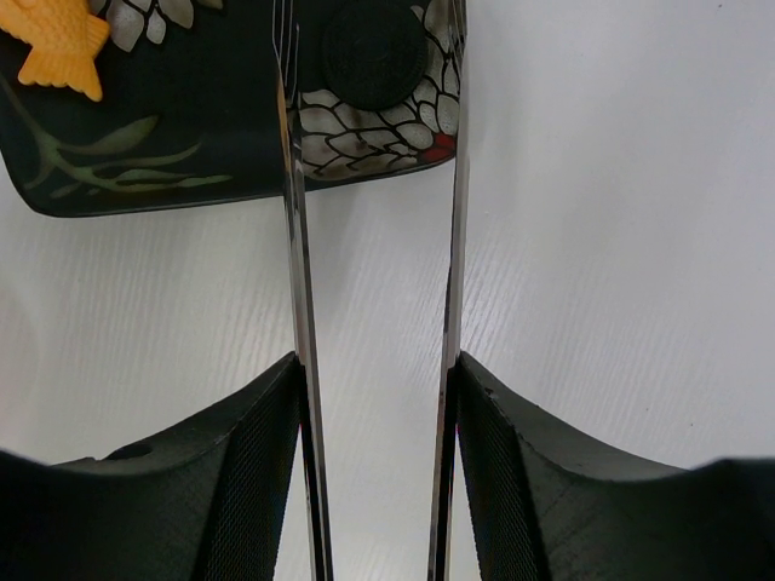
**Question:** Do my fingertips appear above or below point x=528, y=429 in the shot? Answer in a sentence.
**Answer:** The fingertips appear above point x=528, y=429 in the shot.

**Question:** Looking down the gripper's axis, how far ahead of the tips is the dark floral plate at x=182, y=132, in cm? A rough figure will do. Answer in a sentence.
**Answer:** The forward distance from the fingertips along the approach axis to the dark floral plate at x=182, y=132 is 11 cm.

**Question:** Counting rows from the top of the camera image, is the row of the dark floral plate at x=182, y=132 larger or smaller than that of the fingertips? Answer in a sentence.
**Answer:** The row number is smaller for the dark floral plate at x=182, y=132.

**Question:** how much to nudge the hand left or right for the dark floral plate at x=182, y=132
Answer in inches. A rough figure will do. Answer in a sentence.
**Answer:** To be in line with the dark floral plate at x=182, y=132, the fingertips should slide 3 in left.

